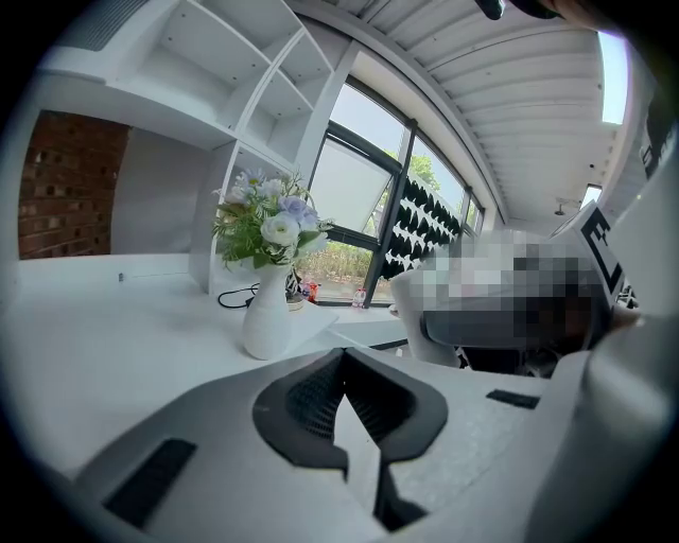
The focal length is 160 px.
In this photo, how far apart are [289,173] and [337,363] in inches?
28.22

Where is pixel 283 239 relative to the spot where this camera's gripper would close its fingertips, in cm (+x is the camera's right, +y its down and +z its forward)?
(-7.3, -8.8, 6.3)

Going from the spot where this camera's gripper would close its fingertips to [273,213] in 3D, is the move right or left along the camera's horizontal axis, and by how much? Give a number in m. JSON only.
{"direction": "left", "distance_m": 0.087}

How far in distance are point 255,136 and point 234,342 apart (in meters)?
0.886

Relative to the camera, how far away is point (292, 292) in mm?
607

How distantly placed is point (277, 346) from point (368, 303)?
149.8 cm

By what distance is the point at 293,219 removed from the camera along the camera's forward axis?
0.590 feet

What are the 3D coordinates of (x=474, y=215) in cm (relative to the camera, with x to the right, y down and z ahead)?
(285.2, -116.3, 276.1)

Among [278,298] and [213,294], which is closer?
[278,298]

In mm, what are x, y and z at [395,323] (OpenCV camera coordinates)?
(574, 580, 1622)

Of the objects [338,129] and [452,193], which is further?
[452,193]

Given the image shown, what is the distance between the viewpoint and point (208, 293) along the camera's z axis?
0.444m

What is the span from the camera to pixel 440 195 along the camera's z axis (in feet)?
6.594

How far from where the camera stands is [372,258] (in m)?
1.706

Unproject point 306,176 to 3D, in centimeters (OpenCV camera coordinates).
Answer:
(-20.2, -53.4, 82.9)

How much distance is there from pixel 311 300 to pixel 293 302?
0.865m

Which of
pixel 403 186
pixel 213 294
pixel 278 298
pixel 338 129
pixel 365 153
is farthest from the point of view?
pixel 403 186

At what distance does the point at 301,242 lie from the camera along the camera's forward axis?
0.731 ft

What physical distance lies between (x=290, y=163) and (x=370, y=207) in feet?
3.671

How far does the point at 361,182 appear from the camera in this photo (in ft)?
4.678

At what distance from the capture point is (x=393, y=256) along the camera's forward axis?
1.804 m

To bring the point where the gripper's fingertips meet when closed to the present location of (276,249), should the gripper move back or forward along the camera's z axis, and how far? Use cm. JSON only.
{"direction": "forward", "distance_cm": 7.1}

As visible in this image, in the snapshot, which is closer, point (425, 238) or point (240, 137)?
point (240, 137)

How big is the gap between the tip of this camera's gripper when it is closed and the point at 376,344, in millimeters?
1650

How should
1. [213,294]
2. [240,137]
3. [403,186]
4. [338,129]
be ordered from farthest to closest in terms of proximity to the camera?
[403,186] → [338,129] → [213,294] → [240,137]

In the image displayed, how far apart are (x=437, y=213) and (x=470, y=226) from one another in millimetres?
1465

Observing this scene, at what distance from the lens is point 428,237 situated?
2.029 m
